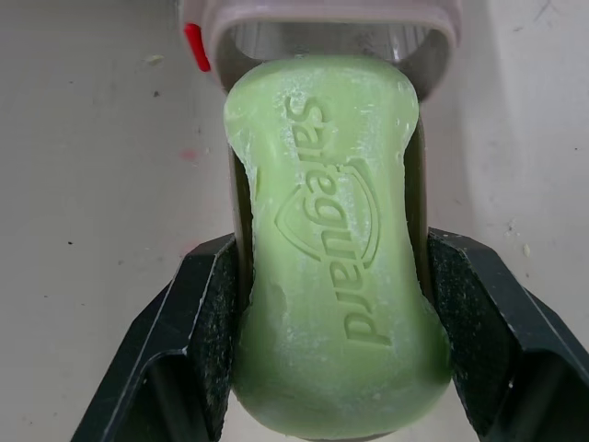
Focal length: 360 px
[INFO] the spot at [363, 105] depth from viewpoint: 0.081 metres.
[INFO] 3D distance between the spot at [374, 93] and the spot at [363, 105]: 0.004 metres.
[INFO] range to the spot at [287, 242]: 0.075 metres.
[INFO] shallower of the spot at [132, 246] and the spot at [374, 93]: The spot at [374, 93].
[INFO] the spot at [275, 341] depth estimate: 0.072 metres.
